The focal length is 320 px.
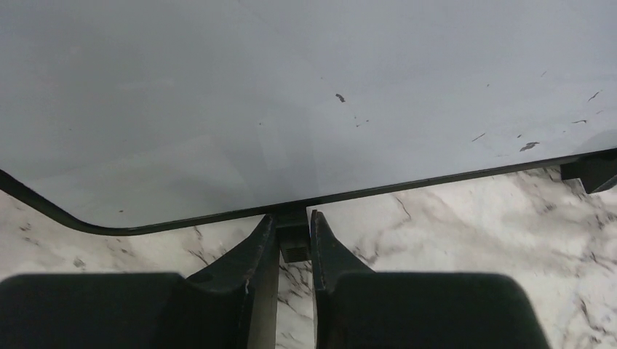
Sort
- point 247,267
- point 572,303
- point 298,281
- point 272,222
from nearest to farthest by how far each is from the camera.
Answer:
point 247,267, point 272,222, point 298,281, point 572,303

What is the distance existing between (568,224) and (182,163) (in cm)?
20.6

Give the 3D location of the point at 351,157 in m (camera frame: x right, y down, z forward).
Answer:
(0.013, -0.007, 0.104)

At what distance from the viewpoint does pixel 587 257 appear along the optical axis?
0.592 feet

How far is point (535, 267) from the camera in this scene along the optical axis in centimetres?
17.7

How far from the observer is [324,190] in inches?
4.89

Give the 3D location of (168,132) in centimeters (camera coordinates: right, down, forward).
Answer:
(-3.6, -1.1, 7.8)

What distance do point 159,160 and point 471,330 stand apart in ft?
0.276

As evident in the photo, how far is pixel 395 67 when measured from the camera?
72mm

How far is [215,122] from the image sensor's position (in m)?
0.078

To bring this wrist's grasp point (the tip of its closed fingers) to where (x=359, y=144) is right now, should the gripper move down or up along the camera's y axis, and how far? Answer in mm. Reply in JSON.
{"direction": "up", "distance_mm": 29}

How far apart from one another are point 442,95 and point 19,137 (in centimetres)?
10.5

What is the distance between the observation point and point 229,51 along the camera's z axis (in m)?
0.061

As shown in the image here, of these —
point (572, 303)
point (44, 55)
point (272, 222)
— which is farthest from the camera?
point (572, 303)

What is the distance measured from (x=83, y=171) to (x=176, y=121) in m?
0.036

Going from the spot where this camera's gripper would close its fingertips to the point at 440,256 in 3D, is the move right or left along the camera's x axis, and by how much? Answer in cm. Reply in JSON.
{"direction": "right", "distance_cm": 7.7}

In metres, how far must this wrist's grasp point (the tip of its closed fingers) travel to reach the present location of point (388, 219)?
0.050

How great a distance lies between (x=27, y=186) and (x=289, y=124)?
0.256 ft

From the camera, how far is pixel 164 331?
0.110 feet

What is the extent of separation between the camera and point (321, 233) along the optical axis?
110mm

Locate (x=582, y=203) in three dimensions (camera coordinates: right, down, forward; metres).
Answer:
(0.155, 0.014, 0.178)

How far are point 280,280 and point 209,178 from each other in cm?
7.9

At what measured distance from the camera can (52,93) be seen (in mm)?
63

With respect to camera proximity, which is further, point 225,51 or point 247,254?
point 247,254

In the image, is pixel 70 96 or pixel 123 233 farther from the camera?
pixel 123 233

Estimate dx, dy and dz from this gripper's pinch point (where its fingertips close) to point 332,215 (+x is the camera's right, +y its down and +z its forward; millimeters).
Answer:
(18, 0, 11)
